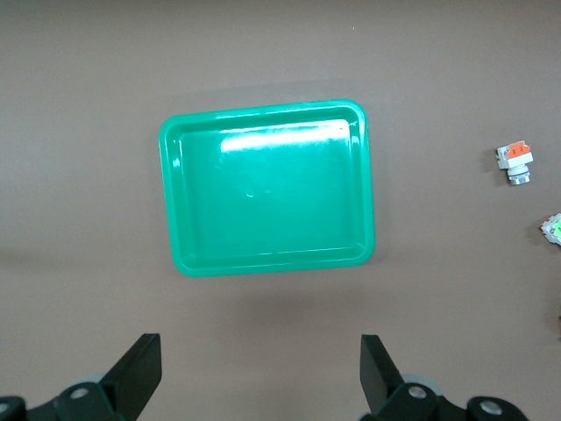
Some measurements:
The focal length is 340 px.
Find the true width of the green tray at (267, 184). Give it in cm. Around 32.7 cm
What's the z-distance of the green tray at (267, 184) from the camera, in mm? Around 565 mm
